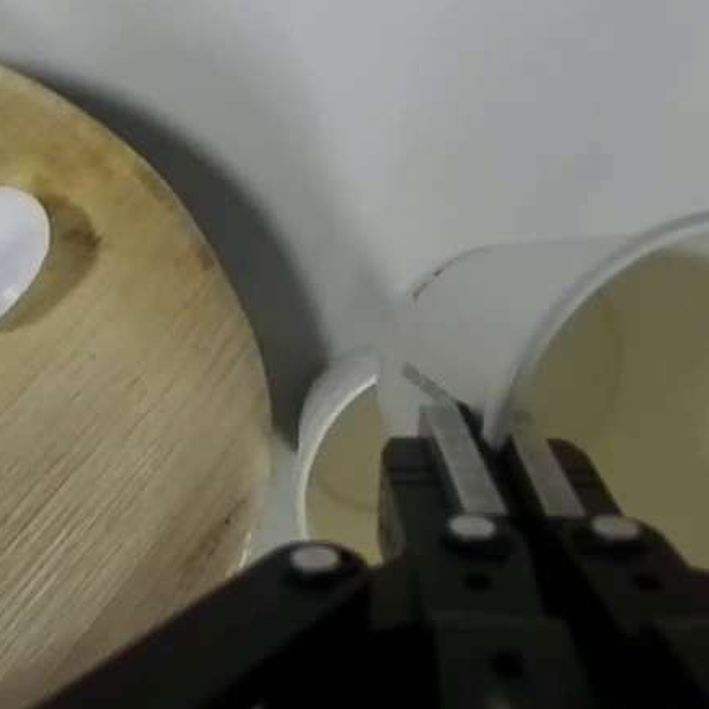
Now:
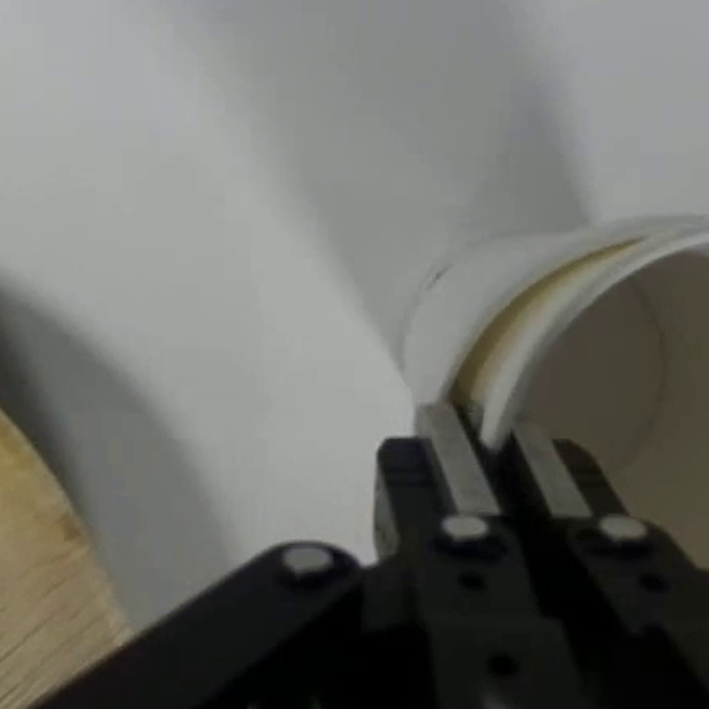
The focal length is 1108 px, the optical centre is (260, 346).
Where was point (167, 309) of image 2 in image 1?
[253, 118]
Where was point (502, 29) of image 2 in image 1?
out of view
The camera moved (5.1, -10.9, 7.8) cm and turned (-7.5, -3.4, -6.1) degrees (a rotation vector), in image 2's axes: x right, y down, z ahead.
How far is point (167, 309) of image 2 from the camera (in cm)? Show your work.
In image 1: (253, 118)
Lens distortion: small
With the camera's turn undone = (253, 118) rotated by (7.5, 3.4, 6.1) degrees = (353, -35)
Disparity in y = -35 - 309 = -344 px
Pixels from centre = -35 - 346 = -381 px
Depth = (focal length · move down - pixels from centre · move ahead) / disparity = (1108 · (-10.9) - (-381) · 7.8) / (-344) = (-12077.2 - (-2971.8)) / (-344) = -9105.4 / (-344) = 26.5 cm
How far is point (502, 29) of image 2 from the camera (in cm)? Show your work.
In image 1: out of view, so can't triangulate
Depth ≈ 24.7 cm
